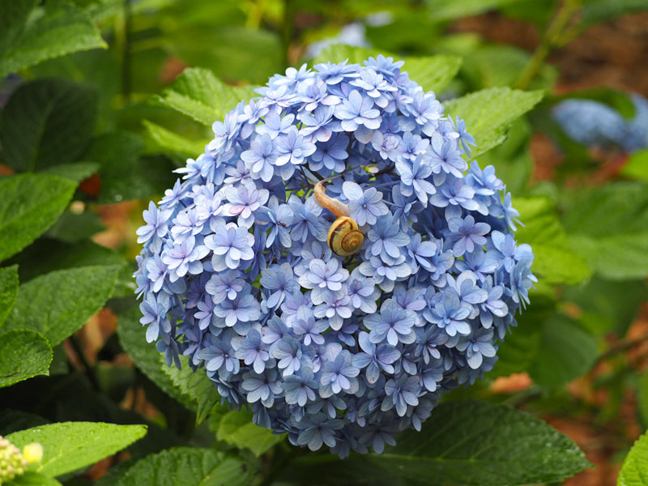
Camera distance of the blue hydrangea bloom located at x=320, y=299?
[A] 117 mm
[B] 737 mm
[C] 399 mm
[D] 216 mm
C
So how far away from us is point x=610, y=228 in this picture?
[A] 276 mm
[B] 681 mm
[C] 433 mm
B
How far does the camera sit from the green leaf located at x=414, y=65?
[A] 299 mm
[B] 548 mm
B
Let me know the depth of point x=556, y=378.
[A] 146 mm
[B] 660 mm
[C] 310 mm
B
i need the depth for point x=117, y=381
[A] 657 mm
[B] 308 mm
A
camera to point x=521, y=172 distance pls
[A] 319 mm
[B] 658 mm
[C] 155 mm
B
